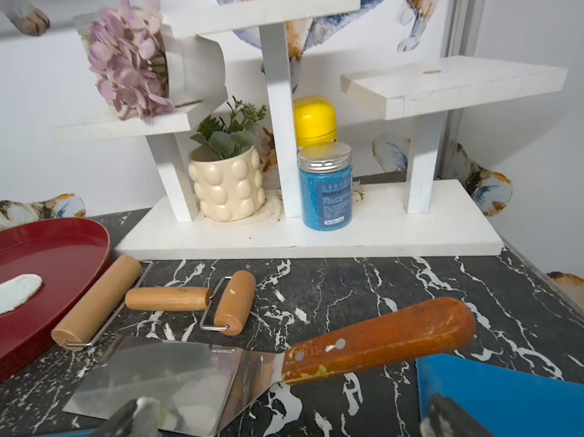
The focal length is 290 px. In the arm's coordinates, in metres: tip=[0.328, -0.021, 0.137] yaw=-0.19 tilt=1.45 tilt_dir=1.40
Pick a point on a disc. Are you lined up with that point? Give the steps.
Disc: at (8, 294)
Spot straight below the gripper: below the picture
Offset right in the picture ≈ -0.366 m
Offset up in the picture ≈ 0.213 m
Picture right, in the arm's axes = (cos(yaw), sin(yaw)) = (cos(-0.19), sin(-0.19)) = (0.982, -0.189)
Picture up, in the arm's axes = (-sin(yaw), cos(yaw)) = (0.189, 0.982)
Move = offset right · picture right + offset up · picture up = -0.366 · (0.982, -0.189) + 0.213 · (0.189, 0.982) = (-0.319, 0.278) m
New position = tip + move = (0.328, -0.021) + (-0.319, 0.278) = (0.009, 0.257) m
Length of the move = √((-0.319)² + 0.278²) = 0.423 m
Lined up (within 0.02 m)? 0.423 ≥ 0.02, so no
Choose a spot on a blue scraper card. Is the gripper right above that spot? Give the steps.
Blue scraper card: at (541, 433)
Spot straight below the gripper: below the picture
Offset right in the picture ≈ 0.137 m
Offset up in the picture ≈ 0.038 m
Picture right, in the arm's axes = (cos(yaw), sin(yaw)) = (cos(-0.19), sin(-0.19)) = (0.982, -0.189)
Picture up, in the arm's axes = (-sin(yaw), cos(yaw)) = (0.189, 0.982)
Move = offset right · picture right + offset up · picture up = 0.137 · (0.982, -0.189) + 0.038 · (0.189, 0.982) = (0.142, 0.011) m
New position = tip + move = (0.328, -0.021) + (0.142, 0.011) = (0.470, -0.010) m
Length of the move = √(0.142² + 0.011²) = 0.142 m
Lined up (within 0.02 m)? 0.142 ≥ 0.02, so no
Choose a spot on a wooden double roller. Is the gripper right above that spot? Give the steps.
Wooden double roller: at (167, 298)
Spot straight below the gripper: below the picture
Offset right in the picture ≈ -0.136 m
Offset up in the picture ≈ 0.163 m
Picture right, in the arm's axes = (cos(yaw), sin(yaw)) = (cos(-0.19), sin(-0.19)) = (0.982, -0.189)
Picture up, in the arm's axes = (-sin(yaw), cos(yaw)) = (0.189, 0.982)
Move = offset right · picture right + offset up · picture up = -0.136 · (0.982, -0.189) + 0.163 · (0.189, 0.982) = (-0.103, 0.186) m
New position = tip + move = (0.328, -0.021) + (-0.103, 0.186) = (0.225, 0.165) m
Length of the move = √((-0.103)² + 0.186²) = 0.213 m
Lined up (within 0.02 m)? 0.213 ≥ 0.02, so no
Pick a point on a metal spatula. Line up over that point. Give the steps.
Metal spatula: at (165, 384)
Spot straight below the gripper: below the picture
Offset right in the picture ≈ -0.120 m
Offset up in the picture ≈ 0.091 m
Picture right, in the arm's axes = (cos(yaw), sin(yaw)) = (cos(-0.19), sin(-0.19)) = (0.982, -0.189)
Picture up, in the arm's axes = (-sin(yaw), cos(yaw)) = (0.189, 0.982)
Move = offset right · picture right + offset up · picture up = -0.120 · (0.982, -0.189) + 0.091 · (0.189, 0.982) = (-0.101, 0.112) m
New position = tip + move = (0.328, -0.021) + (-0.101, 0.112) = (0.227, 0.091) m
Length of the move = √((-0.101)² + 0.112²) = 0.151 m
Lined up before the move (within 0.02 m)? 0.151 ≥ 0.02, so no
